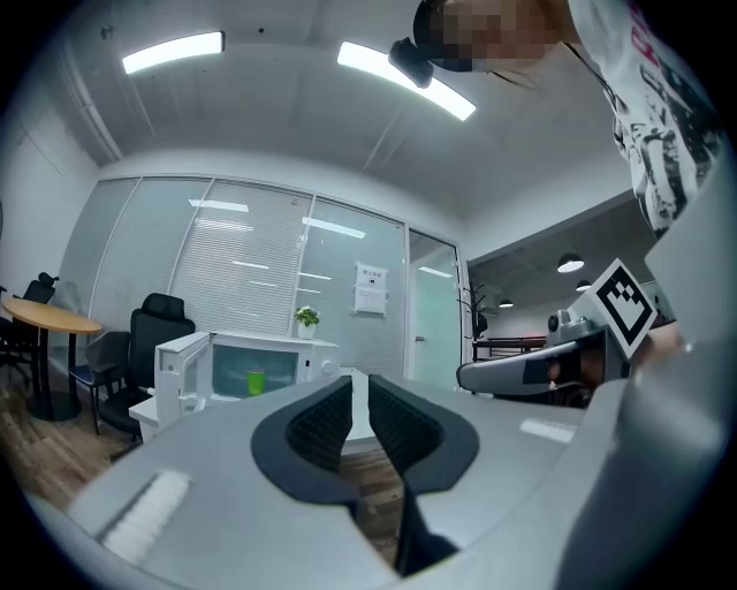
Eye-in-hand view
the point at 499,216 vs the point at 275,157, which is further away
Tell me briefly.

Looks like the point at 499,216.

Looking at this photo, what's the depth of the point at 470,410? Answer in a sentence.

The point at 470,410 sits about 0.05 m away.

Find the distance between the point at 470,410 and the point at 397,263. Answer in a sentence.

They're about 1.87 m apart.

